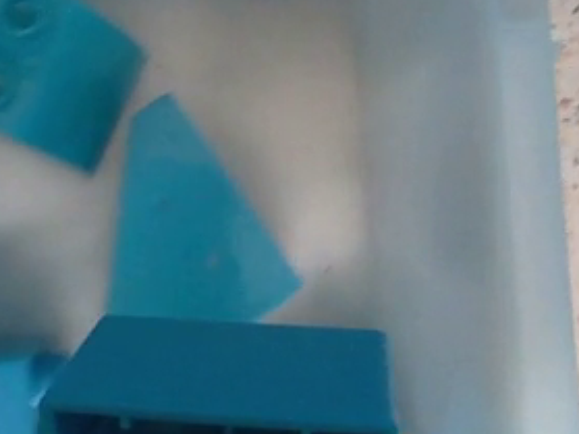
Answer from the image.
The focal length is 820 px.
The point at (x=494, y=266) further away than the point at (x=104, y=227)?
no
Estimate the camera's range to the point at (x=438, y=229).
15.7 cm
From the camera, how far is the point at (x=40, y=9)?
15.4 cm
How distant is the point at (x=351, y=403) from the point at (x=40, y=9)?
11.3 cm
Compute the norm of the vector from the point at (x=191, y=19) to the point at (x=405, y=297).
8.2 cm
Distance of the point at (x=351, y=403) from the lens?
7.3 cm
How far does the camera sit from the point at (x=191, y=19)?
19.2 cm
